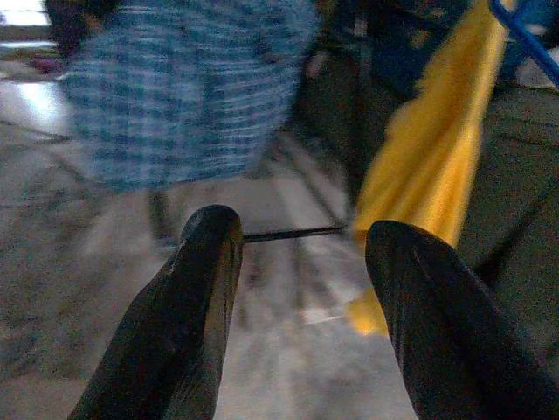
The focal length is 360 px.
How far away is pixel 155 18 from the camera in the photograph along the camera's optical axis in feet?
0.909

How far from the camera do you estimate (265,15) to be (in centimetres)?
34.7

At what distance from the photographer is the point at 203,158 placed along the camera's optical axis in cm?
35.5

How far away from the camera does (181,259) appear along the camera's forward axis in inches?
2.81

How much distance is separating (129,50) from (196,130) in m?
0.083

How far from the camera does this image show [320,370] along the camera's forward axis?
0.766m

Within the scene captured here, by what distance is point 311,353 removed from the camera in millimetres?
792

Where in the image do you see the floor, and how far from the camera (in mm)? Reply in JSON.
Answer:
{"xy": [288, 350], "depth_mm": 793}

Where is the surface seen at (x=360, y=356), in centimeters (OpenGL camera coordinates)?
(17.7, -33.2, -79.8)

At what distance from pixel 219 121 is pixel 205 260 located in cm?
29.8

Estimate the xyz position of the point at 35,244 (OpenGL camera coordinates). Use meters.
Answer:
(-0.646, -0.091, -0.920)

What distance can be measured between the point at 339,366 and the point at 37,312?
0.695 m

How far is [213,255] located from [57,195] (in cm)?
118.4

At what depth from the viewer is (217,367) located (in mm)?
74

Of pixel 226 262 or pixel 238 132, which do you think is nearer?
pixel 226 262

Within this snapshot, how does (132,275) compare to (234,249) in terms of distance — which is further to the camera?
(132,275)

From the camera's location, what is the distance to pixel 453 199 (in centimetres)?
48.8

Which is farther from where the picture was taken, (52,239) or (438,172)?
(52,239)
